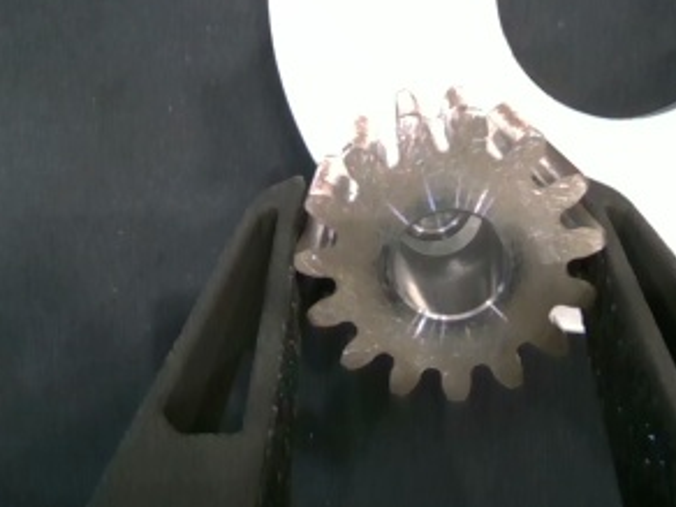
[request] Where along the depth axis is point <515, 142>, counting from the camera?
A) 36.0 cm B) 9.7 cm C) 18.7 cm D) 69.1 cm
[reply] B)
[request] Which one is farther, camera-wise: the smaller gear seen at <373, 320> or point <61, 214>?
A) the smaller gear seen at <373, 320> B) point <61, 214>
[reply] B)
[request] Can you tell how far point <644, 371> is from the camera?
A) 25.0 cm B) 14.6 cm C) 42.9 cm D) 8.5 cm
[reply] D)
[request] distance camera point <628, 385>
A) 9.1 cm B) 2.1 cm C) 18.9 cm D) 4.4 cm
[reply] A)
